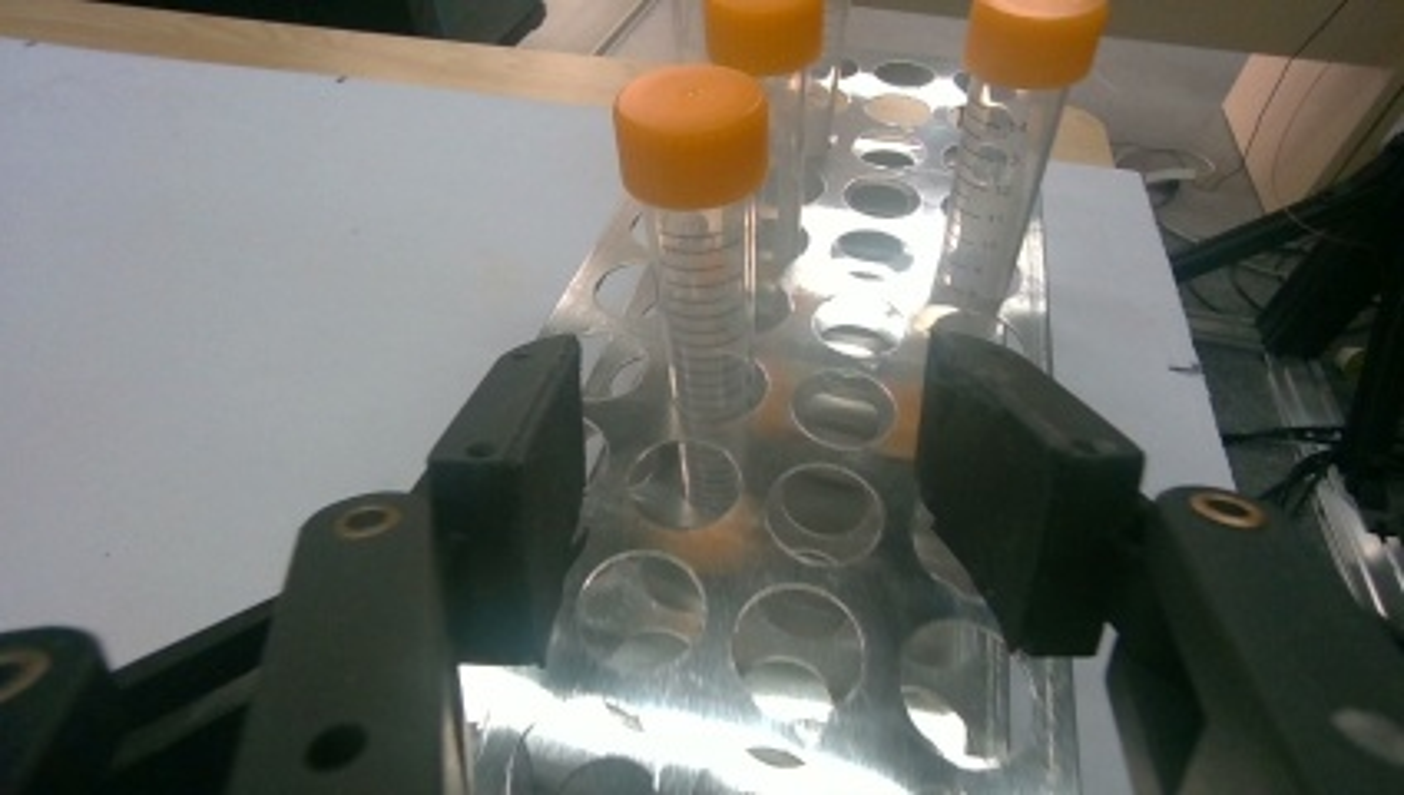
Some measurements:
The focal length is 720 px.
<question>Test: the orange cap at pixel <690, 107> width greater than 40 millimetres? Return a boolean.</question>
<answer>false</answer>
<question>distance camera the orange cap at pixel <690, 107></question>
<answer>97 millimetres</answer>
